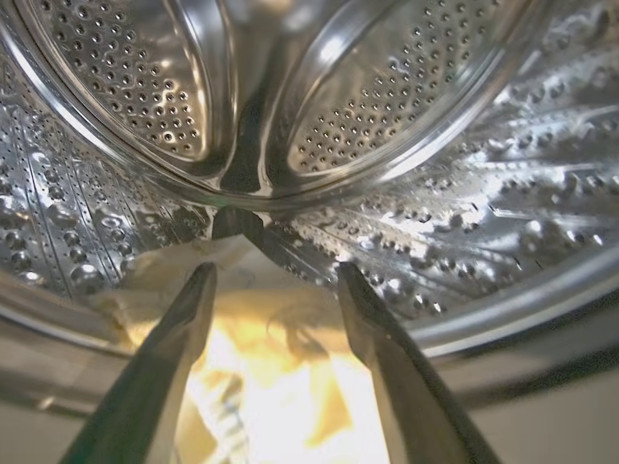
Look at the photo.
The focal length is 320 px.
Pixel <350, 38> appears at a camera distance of 31.6 centimetres.
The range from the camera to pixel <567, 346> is 13.4 centimetres.
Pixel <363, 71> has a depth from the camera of 33.1 centimetres.
